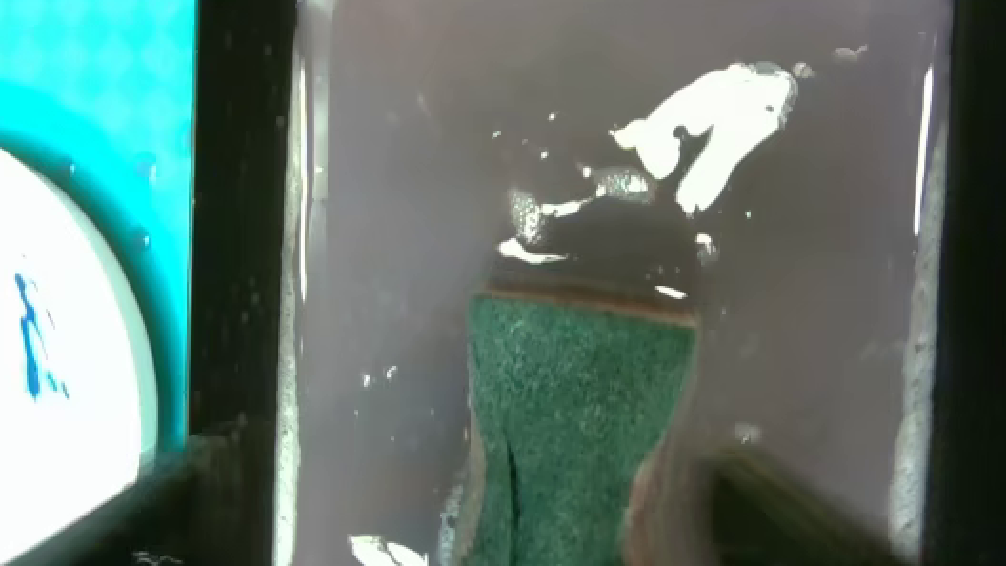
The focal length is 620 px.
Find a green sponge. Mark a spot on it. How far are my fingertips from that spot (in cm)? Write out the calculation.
Where the fingertips would meet: pixel (454, 470), depth ≈ 9.5 cm
Green sponge: pixel (582, 359), depth ≈ 14.4 cm
Ahead = object depth - fingertip depth = 14.4 - 9.5 = 4.9 cm
Right of the fingertips ≈ 3.0 cm
Down from the fingertips ≈ -0.8 cm
Total distance = √(ahead² + right² + down²) = √(4.9² + 3.0² + (-0.8)²) = 5.8 cm
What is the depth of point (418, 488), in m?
0.180
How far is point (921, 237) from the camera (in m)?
0.149
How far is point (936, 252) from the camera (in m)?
0.147
